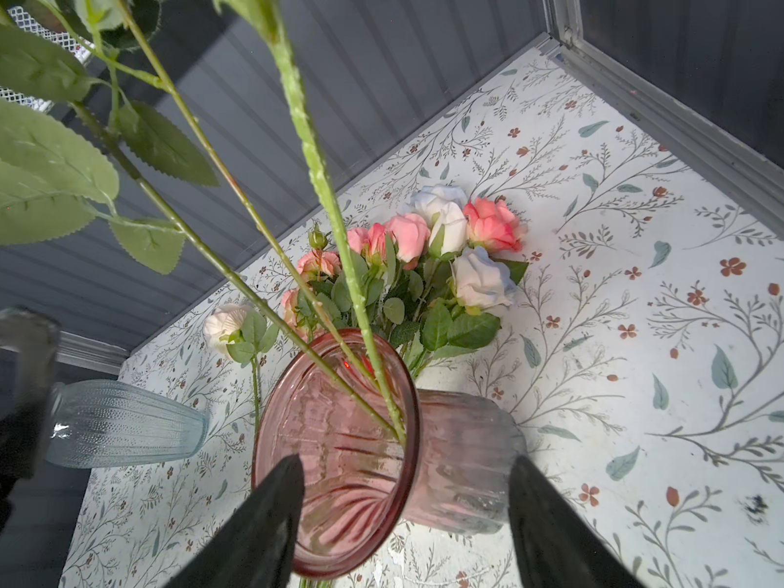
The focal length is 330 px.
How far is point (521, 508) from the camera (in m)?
0.085
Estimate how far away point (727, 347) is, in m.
0.256
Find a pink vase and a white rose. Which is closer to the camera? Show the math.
Pink vase: pixel (437, 480), depth ≈ 19.0 cm
White rose: pixel (486, 288), depth ≈ 32.6 cm
Compare the depths: 19.0 < 32.6
Closer to the camera: pink vase
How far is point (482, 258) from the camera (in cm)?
33.5
